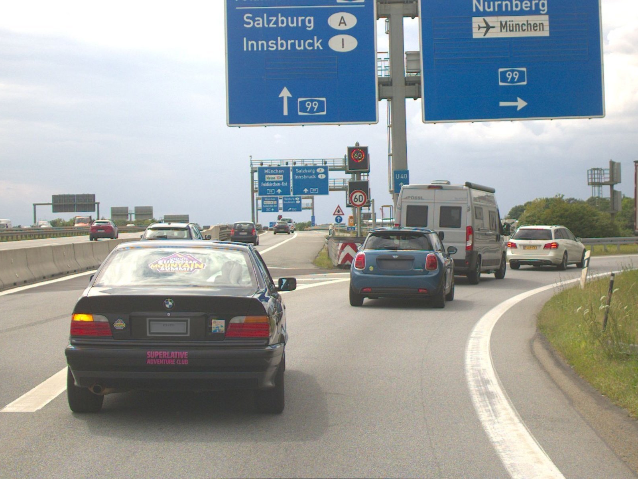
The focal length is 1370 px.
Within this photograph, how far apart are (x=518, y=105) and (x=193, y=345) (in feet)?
143

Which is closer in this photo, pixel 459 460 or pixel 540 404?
pixel 459 460

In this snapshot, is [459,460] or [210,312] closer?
[459,460]

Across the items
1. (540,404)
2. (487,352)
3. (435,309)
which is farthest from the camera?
(435,309)

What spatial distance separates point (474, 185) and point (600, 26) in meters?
20.7

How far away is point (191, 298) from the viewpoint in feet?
33.4

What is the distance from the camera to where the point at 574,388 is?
12458 mm

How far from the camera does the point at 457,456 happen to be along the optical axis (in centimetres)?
899

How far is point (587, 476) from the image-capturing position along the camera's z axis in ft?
27.0

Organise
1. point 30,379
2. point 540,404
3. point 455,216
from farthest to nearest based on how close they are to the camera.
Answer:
point 455,216 > point 30,379 > point 540,404

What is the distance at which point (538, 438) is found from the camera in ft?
32.1

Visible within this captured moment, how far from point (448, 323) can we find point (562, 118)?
32.7 metres

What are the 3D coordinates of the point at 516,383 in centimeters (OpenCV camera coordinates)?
(186, 135, 1288)

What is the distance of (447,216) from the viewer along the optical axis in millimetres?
33963

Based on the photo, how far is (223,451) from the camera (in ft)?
29.8

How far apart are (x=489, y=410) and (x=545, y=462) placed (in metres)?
2.36

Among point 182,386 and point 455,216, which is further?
point 455,216

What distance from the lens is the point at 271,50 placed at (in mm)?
51802

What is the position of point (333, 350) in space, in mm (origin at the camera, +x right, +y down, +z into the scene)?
(174, 1287, 16017)

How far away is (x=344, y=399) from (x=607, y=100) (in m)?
42.4

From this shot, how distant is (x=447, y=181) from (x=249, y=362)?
2542cm

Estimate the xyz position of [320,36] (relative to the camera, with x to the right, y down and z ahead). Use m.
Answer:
(0.07, -7.64, 51.89)

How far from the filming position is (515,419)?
10591mm
